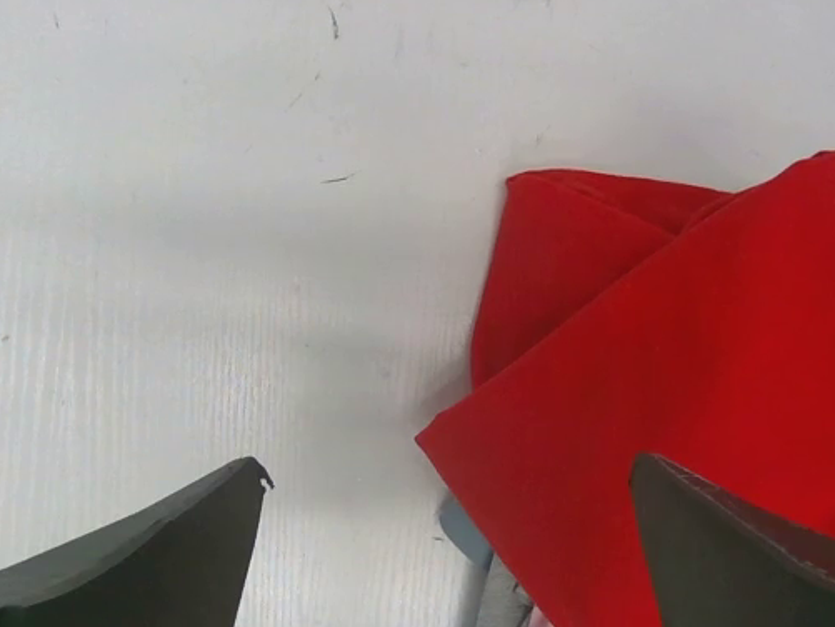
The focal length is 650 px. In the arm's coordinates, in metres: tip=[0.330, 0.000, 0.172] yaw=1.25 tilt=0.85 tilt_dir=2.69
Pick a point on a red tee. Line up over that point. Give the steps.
Red tee: at (749, 371)
Where the gripper would land: (400, 418)
Offset right in the image ≈ 0.111 m
Offset up in the image ≈ 0.022 m
Image right, in the arm's axes = (cos(yaw), sin(yaw)) = (cos(1.25), sin(1.25)) = (0.315, 0.949)
Image up, in the arm's axes = (-sin(yaw), cos(yaw)) = (-0.949, 0.315)
Move = offset right * image right + offset up * image up = 0.111 * (0.315, 0.949) + 0.022 * (-0.949, 0.315) = (0.014, 0.112) m
Goal = tip + move = (0.330, 0.000) + (0.014, 0.112) = (0.344, 0.112) m
Length of the move = sqrt(0.014^2 + 0.112^2) = 0.113 m
Lined up before moving (within 0.02 m)? 0.113 >= 0.02, so no
